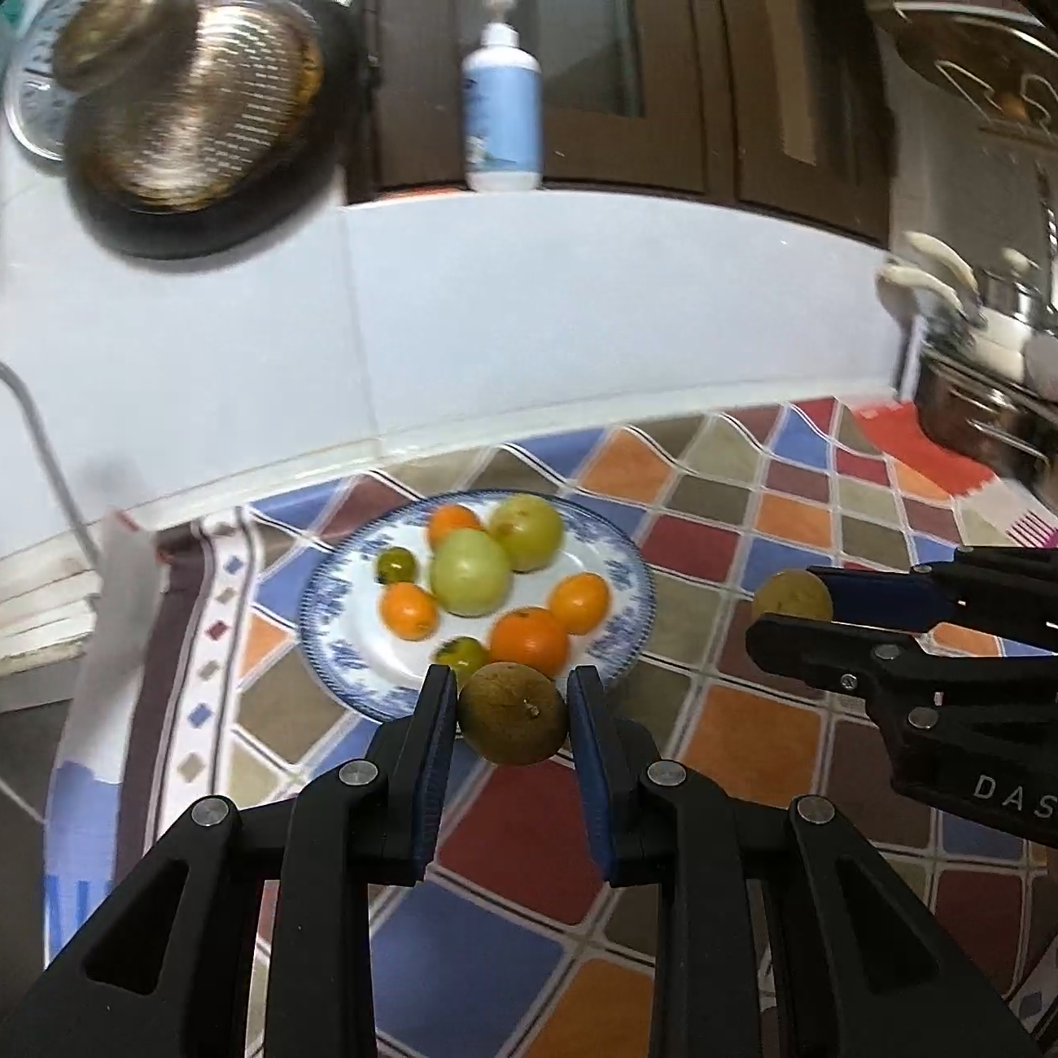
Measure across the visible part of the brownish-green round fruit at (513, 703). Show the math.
True span ≈ 2.6 cm
Opposite edges: (513, 662), (513, 766)
Span in the image = 766 - 662 = 104 px
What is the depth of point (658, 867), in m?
0.065
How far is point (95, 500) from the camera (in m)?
0.311
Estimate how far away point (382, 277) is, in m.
0.311
